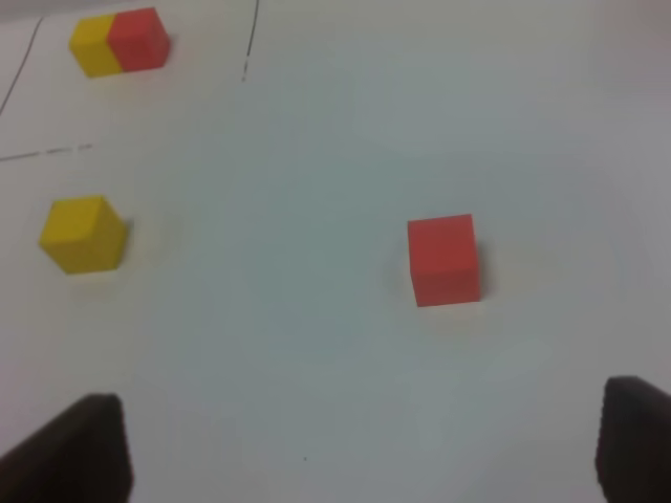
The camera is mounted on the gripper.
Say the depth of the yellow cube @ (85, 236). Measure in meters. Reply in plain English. The estimated depth of the yellow cube @ (85, 236) from the camera is 0.395 m.
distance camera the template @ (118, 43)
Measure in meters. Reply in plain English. Seen from the camera, the template @ (118, 43) lies at a depth of 0.536 m.
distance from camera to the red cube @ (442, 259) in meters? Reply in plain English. The red cube @ (442, 259) is at a depth of 0.339 m.
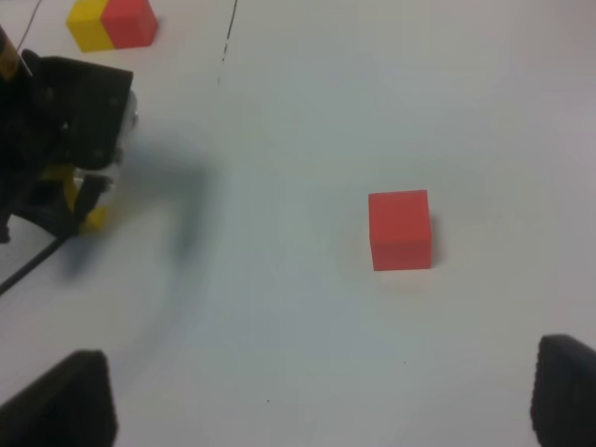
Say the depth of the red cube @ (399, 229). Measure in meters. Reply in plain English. The estimated depth of the red cube @ (399, 229) from the camera is 0.339 m.
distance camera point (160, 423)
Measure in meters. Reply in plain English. Seen from the camera, point (160, 423) lies at a depth of 0.319 m.
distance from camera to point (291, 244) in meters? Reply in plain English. Point (291, 244) is at a depth of 0.387 m.
